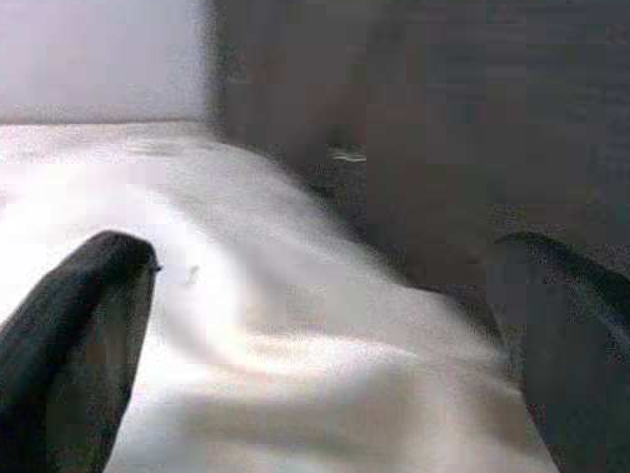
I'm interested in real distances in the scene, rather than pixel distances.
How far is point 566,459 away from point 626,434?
0.053 feet

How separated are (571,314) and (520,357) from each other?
0.064 ft

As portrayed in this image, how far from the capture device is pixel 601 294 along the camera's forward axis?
7.5 centimetres

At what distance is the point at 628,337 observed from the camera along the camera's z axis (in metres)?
0.068

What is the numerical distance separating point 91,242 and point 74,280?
1.9 cm

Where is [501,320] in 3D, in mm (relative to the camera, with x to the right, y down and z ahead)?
(35, 16, 100)

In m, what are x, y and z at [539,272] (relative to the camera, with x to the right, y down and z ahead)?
(0.037, 0.006, 0.086)

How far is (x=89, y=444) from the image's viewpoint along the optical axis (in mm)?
71

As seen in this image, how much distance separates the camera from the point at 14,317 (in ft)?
0.218

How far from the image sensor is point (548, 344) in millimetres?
85

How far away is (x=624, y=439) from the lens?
0.068m

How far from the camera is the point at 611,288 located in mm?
77

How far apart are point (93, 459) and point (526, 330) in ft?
0.239

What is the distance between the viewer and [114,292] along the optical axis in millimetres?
76

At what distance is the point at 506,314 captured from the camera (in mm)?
98

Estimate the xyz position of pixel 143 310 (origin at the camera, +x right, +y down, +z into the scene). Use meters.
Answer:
(-0.032, 0.014, 0.094)
